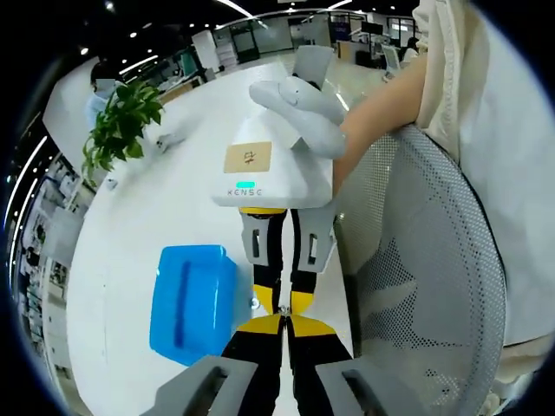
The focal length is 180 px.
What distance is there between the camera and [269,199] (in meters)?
0.081

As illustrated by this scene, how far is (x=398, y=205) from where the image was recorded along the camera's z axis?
0.207 m

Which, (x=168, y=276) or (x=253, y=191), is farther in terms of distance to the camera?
(x=168, y=276)

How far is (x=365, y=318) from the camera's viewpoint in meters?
0.216

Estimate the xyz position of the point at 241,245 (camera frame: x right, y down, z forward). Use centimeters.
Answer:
(-7.3, 3.2, 28.0)

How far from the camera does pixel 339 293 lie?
0.222 m

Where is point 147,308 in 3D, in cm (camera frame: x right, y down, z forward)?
(-26.7, 15.9, 24.5)

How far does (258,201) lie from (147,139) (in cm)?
69.3

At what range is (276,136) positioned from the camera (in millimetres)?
77

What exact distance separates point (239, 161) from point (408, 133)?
20.2 cm

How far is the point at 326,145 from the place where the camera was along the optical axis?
0.231 ft

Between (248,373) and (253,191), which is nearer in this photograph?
(248,373)

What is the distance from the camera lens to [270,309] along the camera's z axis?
174 mm

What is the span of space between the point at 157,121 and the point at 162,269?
542 millimetres

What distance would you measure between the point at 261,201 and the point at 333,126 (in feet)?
0.153

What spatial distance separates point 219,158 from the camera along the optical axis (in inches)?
16.02

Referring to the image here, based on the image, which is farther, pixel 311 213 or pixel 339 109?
pixel 311 213
